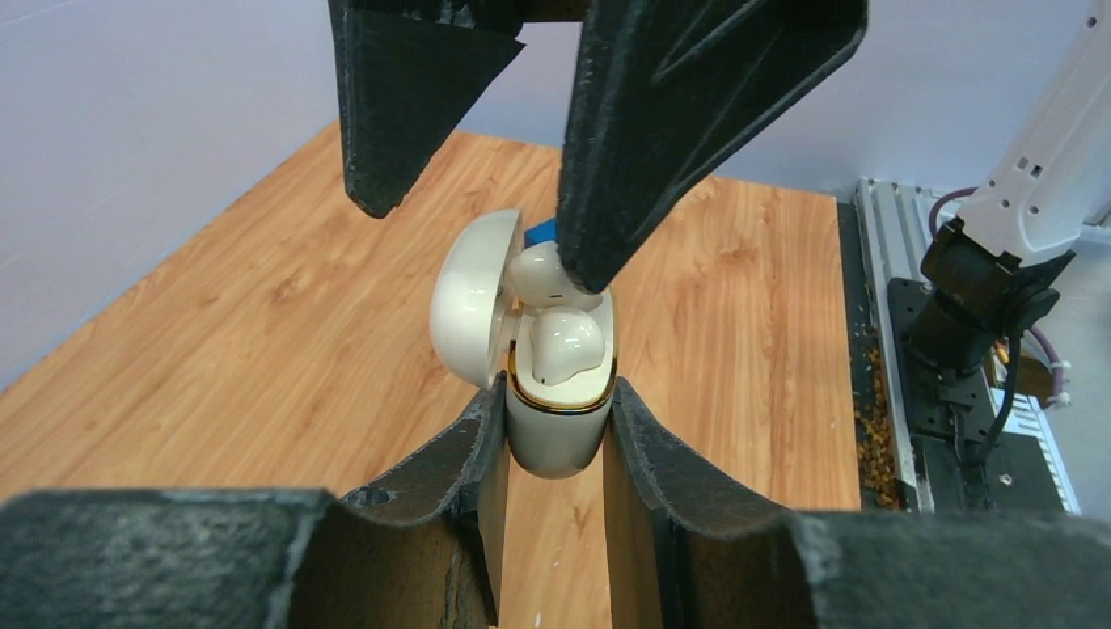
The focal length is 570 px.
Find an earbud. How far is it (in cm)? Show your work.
Pixel: (569, 341)
Edge pixels: (532, 345), (604, 345)
Apparent span = 604 - 532 = 72 px
Physical span: about 1.4 cm
Depth = focal length * physical span / apparent span = 570 * 1.4 / 72 = 11.1 cm
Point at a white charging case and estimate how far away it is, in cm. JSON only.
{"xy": [480, 317], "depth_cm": 10.2}
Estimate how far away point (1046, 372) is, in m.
0.520
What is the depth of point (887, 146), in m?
0.719
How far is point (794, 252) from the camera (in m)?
0.643
